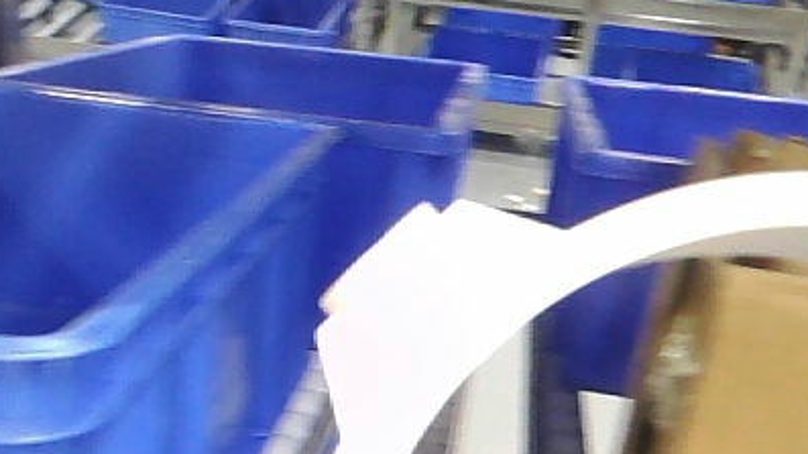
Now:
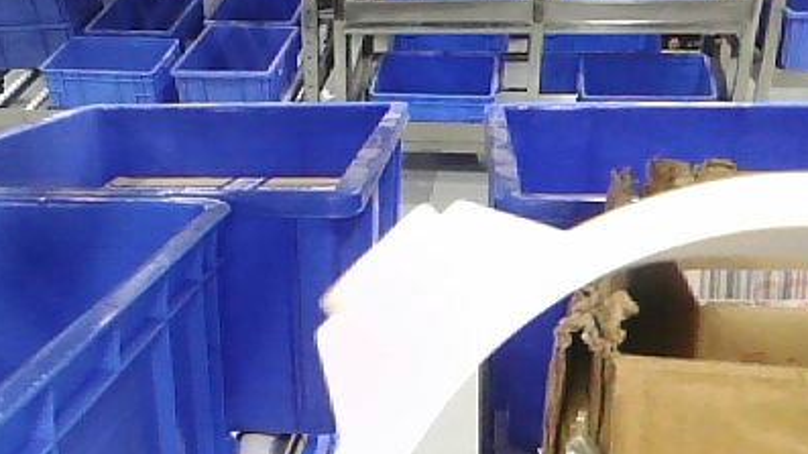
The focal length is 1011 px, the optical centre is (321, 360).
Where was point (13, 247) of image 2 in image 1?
[131, 149]
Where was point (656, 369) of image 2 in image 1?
[758, 279]
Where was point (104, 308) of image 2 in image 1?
[253, 196]
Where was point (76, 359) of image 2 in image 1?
[236, 232]
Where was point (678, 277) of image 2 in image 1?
hidden
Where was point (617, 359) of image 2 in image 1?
[725, 268]
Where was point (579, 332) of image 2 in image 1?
hidden
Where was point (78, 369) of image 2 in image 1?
[232, 243]
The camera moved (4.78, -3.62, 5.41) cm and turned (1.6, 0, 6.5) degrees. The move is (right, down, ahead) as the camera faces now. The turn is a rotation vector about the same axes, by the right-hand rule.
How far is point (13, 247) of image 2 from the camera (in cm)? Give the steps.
Same point in image 1: (131, 149)
Lens distortion: small
Without the rotation = (131, 149) rotated by (-1.6, 0, -6.5) degrees = (111, 201)
Shift in x = 111 - 13 = 98 px
Pixels from centre = 111 - 321 = -210 px
Depth = (focal length * move right - pixels from centre * move ahead) / shift = (1011 * 4.78 - (-210) * 5.41) / 98 = (4832.58 - (-1136.1)) / 98 = 5968.68 / 98 = 60.9 cm
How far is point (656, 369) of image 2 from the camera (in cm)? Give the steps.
Same point in image 1: (758, 279)
Lens distortion: small
Without the rotation = (758, 279) rotated by (-1.6, 0, -6.5) degrees = (747, 259)
Shift in y = 259 - 369 = -110 px
Pixels from centre = 259 - 360 = -101 px
Depth = (focal length * move down - pixels from centre * move ahead) / shift = (1011 * (-3.62) - (-101) * 5.41) / (-110) = (-3659.82 - (-546.41)) / (-110) = -3113.41 / (-110) = 28.3 cm
